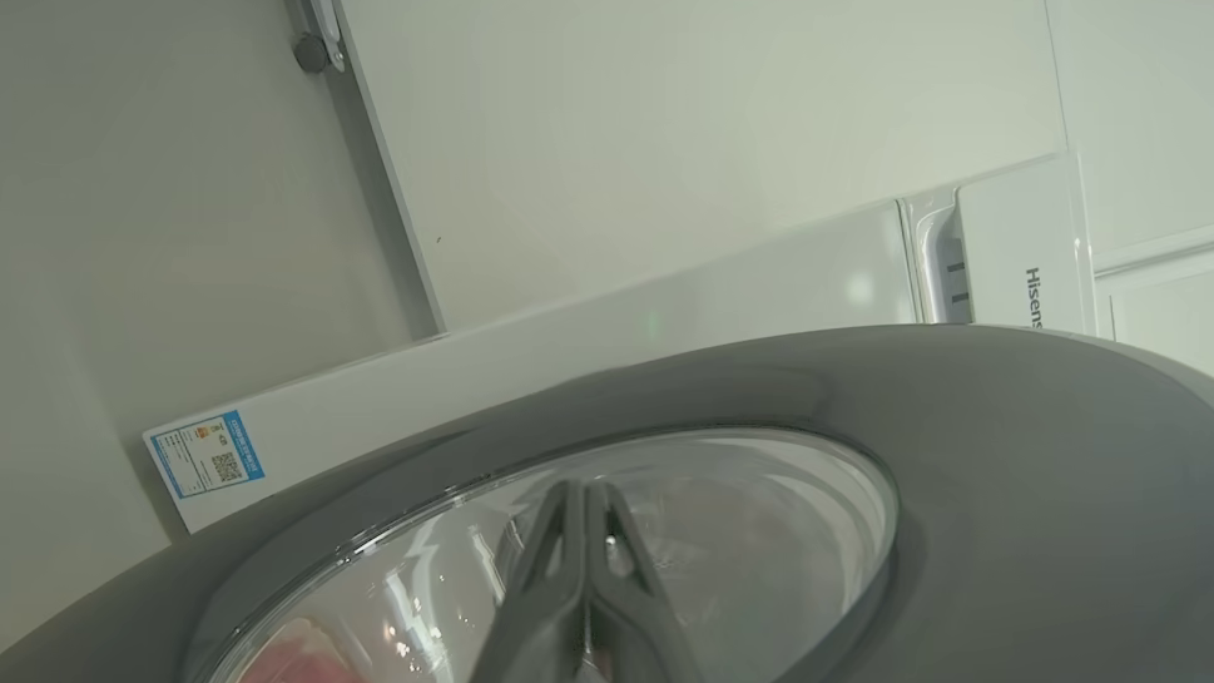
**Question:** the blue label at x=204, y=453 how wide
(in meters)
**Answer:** 0.064 m

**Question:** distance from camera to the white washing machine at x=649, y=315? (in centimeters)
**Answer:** 45.5 cm

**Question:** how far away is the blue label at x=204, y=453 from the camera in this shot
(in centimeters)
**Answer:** 56.1 cm

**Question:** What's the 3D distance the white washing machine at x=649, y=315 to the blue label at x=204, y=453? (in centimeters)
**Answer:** 42.5 cm

